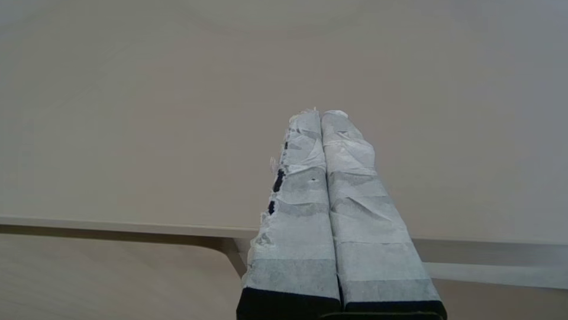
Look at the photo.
Q: Say which is nearer to the lens: point [75, 115] or point [150, 29].
A: point [75, 115]
Q: So how far away from us is the bare counter @ [86, 107] in this picture, in metres? Just the number.
A: 0.303
Q: Need depth of point [549, 233] from the camera. Report lengths in metres. Just the number.
A: 0.233
Q: depth from camera for point [177, 167]
Report lengths in metres. Just the number.
A: 0.269
Q: Does point [7, 124] lie beyond 0.1 metres of the camera? Return a boolean.
A: True
Q: i need the depth for point [391, 131]
Report lengths in metres. Just the number.
A: 0.282
